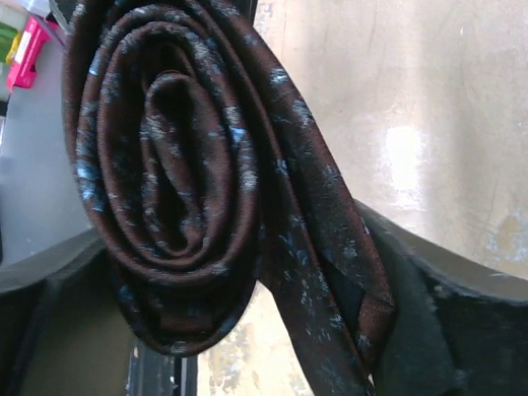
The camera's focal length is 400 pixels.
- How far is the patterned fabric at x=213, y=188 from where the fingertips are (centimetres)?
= 5.9
